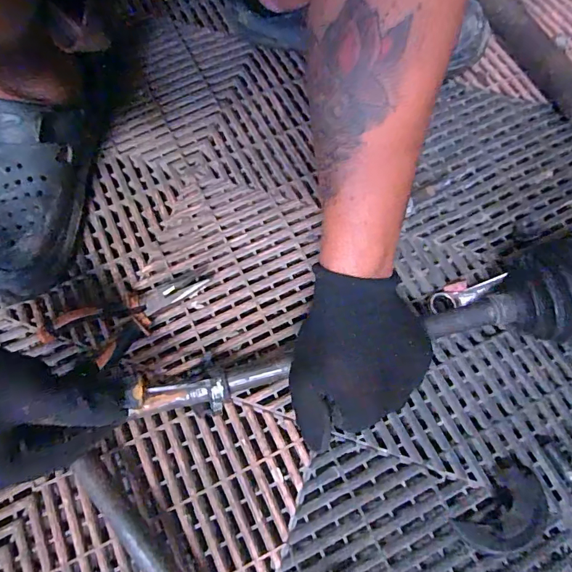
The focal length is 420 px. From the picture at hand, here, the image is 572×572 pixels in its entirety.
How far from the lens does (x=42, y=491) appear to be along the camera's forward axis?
33.8 cm

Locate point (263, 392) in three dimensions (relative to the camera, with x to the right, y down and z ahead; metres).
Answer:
(-0.019, 0.092, 0.365)

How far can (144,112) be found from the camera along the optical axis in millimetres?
481

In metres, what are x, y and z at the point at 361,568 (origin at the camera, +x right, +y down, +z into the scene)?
(0.057, 0.213, 0.319)

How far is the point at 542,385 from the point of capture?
1.196ft

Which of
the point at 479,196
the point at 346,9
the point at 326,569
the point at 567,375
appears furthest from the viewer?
the point at 479,196

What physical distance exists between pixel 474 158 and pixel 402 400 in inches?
10.92

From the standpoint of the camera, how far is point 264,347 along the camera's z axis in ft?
1.252

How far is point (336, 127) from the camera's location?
0.254 metres

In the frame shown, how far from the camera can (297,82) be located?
1.581 ft

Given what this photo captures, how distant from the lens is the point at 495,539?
0.322 metres

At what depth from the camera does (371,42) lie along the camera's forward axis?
225mm

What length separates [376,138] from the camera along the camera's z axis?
251mm

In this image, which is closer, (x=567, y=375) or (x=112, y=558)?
(x=112, y=558)

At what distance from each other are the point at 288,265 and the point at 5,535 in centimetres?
31.5

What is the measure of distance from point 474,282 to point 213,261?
0.805 feet

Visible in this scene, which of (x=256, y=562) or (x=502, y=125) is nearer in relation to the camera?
(x=256, y=562)

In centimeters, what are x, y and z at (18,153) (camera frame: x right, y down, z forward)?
(-23.2, -11.4, 36.6)

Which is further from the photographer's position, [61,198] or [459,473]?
[61,198]

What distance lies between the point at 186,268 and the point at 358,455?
0.229 meters

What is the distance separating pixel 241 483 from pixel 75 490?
0.438 feet

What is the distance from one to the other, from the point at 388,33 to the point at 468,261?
0.244 metres

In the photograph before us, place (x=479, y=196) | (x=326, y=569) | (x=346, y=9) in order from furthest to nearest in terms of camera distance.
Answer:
(x=479, y=196) > (x=326, y=569) > (x=346, y=9)
